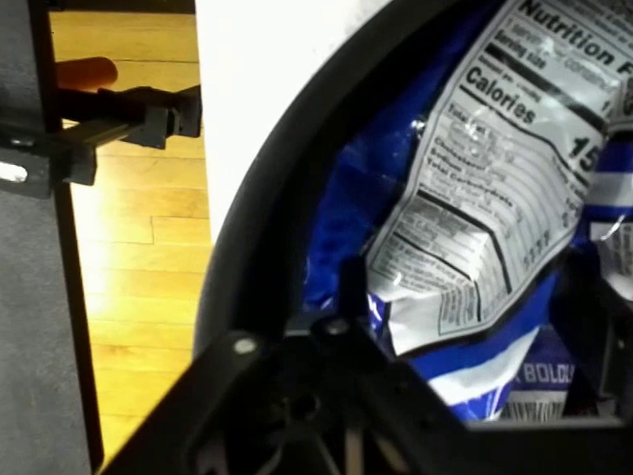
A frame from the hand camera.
The picture puts the spot at pixel (510, 439) at a depth of 9 centimetres.
The picture puts the spot at pixel (29, 464) at a depth of 32 centimetres.
The picture puts the spot at pixel (519, 242) at a depth of 15 centimetres.
